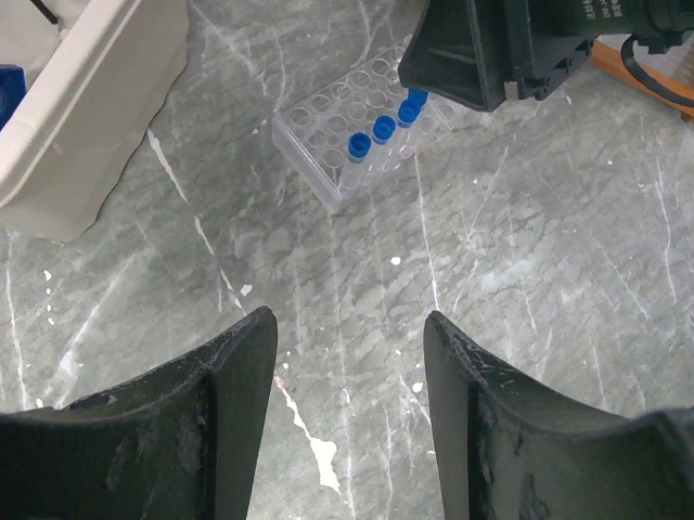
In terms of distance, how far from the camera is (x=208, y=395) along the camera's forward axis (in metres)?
0.088

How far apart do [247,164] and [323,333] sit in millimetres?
138

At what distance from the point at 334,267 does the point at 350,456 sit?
134 millimetres

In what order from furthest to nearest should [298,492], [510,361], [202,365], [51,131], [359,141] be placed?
[510,361] → [298,492] → [359,141] → [51,131] → [202,365]

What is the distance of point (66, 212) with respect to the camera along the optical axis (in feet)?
0.883

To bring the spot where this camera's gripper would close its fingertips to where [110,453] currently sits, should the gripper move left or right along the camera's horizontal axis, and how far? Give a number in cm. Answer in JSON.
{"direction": "left", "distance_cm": 2.9}

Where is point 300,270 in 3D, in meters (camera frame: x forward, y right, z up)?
(0.343, -0.033, -0.008)

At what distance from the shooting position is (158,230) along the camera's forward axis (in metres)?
0.333

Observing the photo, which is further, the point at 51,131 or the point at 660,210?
the point at 660,210

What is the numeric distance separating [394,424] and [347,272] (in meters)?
0.114

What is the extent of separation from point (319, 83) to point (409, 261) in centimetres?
16.0

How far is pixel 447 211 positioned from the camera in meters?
0.371

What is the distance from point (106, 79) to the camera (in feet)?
0.781

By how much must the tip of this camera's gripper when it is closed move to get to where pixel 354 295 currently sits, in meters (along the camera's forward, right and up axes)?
(0.196, 0.005, -0.008)

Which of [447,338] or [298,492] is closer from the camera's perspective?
[447,338]

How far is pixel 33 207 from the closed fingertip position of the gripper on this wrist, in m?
0.181

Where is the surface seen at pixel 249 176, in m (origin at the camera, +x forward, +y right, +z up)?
(0.352, -0.072, 0.062)

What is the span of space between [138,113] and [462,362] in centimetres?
28.3

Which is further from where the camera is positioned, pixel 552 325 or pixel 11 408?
pixel 552 325

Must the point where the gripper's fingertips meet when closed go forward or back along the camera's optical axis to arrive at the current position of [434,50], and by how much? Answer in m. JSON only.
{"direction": "forward", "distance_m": 0.089}

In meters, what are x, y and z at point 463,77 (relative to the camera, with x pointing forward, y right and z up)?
(0.235, 0.059, 0.093)

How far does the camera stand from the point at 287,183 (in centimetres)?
35.5

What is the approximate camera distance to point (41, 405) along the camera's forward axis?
30.0 centimetres

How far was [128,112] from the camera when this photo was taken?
0.938 feet

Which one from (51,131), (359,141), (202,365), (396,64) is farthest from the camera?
(396,64)

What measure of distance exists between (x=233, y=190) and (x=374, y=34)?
18.2cm

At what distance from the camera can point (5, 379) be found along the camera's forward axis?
300mm
